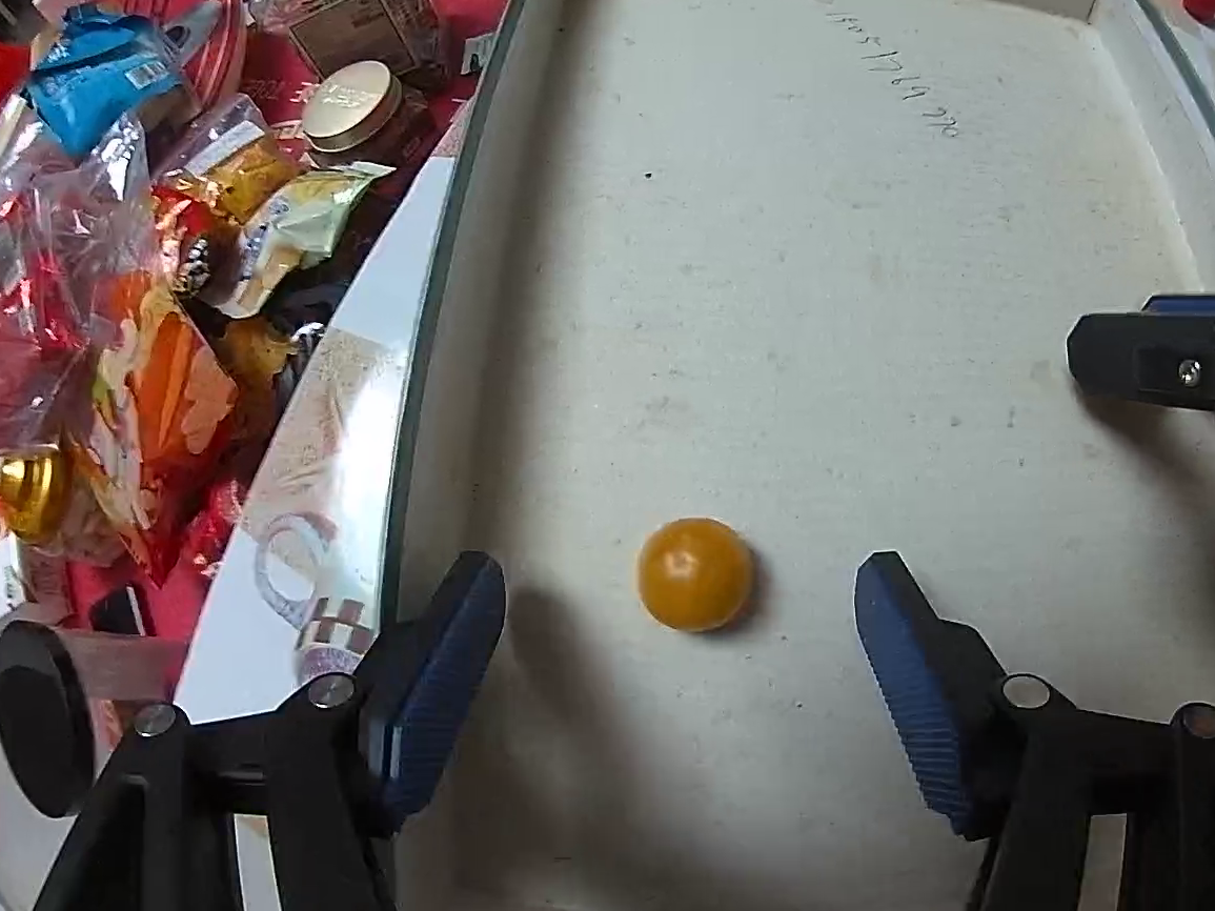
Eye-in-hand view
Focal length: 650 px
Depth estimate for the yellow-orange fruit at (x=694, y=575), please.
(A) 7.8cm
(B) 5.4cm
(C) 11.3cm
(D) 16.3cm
(C) 11.3cm
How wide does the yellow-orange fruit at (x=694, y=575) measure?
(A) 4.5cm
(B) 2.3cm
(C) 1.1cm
(B) 2.3cm
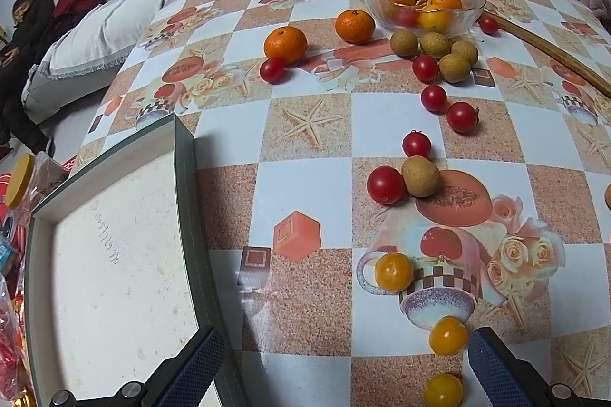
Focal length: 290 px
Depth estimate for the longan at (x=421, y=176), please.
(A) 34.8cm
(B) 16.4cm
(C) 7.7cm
(B) 16.4cm
